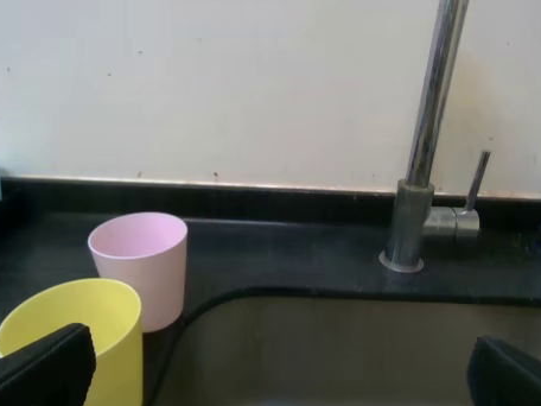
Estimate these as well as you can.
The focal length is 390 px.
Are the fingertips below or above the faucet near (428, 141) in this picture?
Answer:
In the picture, the fingertips are below the faucet near (428, 141).
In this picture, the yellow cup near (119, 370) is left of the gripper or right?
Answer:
The yellow cup near (119, 370)? left.
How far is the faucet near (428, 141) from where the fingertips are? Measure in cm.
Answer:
My estimate: 31.8cm.
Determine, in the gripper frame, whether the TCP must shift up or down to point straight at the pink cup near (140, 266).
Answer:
It's down in the gripper's frame.
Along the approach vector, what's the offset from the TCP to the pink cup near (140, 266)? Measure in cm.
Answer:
The pink cup near (140, 266) is 16.1cm ahead.
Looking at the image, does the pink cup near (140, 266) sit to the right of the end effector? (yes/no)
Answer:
No
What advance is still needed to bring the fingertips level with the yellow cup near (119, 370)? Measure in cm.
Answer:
About 7.5cm.
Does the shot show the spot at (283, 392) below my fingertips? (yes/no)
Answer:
Yes.
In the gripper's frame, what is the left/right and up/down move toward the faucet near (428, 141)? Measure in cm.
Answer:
You'd move 13.1cm to the right and 3.7cm down.
